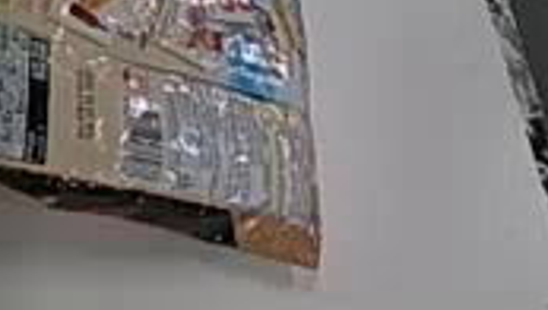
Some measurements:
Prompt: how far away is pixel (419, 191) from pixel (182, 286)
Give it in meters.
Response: 0.192 meters

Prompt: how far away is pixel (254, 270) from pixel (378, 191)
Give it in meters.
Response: 0.113 meters

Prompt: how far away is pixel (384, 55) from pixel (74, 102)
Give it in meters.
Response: 0.270 meters

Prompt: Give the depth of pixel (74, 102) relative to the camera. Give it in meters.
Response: 0.276 meters

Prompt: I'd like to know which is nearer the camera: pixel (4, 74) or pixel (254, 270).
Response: pixel (4, 74)

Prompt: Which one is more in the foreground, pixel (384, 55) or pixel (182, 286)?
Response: pixel (182, 286)

